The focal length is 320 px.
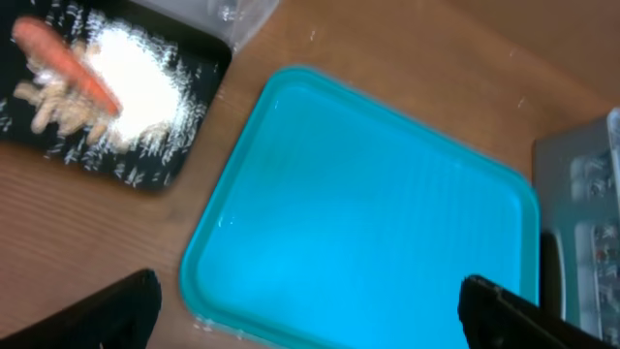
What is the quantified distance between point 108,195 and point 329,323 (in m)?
0.249

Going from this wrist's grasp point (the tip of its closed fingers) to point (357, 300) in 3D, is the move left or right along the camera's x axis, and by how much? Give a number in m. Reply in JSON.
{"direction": "right", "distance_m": 0.051}

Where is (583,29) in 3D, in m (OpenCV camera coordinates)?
(0.464, -0.248, 0.531)

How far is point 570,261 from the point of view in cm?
38.7

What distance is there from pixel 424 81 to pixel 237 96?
0.285 metres

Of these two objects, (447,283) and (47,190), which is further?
(447,283)

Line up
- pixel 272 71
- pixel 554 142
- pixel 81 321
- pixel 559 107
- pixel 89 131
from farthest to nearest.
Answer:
pixel 559 107
pixel 554 142
pixel 272 71
pixel 89 131
pixel 81 321

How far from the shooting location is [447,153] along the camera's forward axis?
17.17 inches

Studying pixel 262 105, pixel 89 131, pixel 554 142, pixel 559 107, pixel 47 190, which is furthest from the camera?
pixel 559 107

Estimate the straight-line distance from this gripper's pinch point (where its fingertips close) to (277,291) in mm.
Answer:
234

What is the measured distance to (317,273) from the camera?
33.0cm

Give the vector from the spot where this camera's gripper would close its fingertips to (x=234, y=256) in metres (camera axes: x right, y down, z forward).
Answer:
(-0.074, 0.046, 0.215)

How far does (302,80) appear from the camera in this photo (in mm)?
396

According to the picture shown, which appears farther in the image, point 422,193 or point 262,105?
point 422,193

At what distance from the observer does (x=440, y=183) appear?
41.9 centimetres

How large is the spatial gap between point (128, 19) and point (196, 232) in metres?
0.253

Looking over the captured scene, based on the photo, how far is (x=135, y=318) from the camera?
0.271 feet

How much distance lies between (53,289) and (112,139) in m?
0.141

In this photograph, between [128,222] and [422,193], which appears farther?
[422,193]

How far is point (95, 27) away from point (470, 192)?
500 millimetres

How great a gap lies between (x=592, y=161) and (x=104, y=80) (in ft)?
1.965

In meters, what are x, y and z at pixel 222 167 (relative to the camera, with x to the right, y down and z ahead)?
(-0.095, -0.009, 0.339)

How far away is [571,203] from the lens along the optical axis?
0.415m

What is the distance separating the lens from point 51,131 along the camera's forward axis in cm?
29.5

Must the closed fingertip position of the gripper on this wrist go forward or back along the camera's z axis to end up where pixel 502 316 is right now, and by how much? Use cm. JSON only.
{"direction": "back", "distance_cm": 2.0}

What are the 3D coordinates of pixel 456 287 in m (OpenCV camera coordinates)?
(0.175, 0.134, 0.375)

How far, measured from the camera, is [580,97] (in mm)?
595
